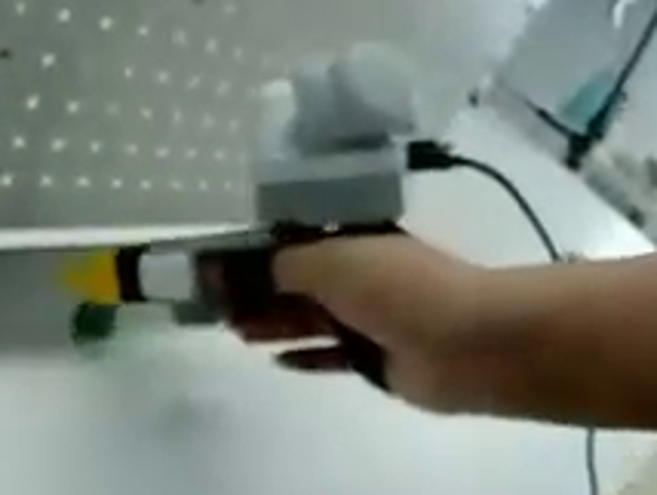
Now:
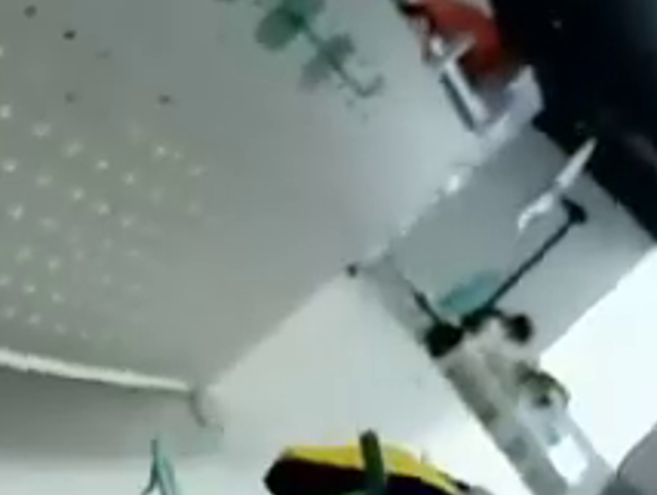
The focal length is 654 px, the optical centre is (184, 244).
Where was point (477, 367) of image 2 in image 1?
[611, 172]
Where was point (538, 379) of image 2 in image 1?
out of view
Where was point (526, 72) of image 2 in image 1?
out of view
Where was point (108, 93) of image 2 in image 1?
out of view
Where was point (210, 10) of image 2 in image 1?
out of view
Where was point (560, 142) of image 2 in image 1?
out of view
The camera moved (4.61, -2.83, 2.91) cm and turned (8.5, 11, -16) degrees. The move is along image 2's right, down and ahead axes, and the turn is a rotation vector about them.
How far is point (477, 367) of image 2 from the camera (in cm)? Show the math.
Same point in image 1: (611, 172)
Lens distortion: too large to triangulate
Estimated depth ~ 323.7 cm
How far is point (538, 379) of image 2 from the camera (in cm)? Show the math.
Same point in image 1: out of view, so can't triangulate
Estimated depth ~ 349.4 cm
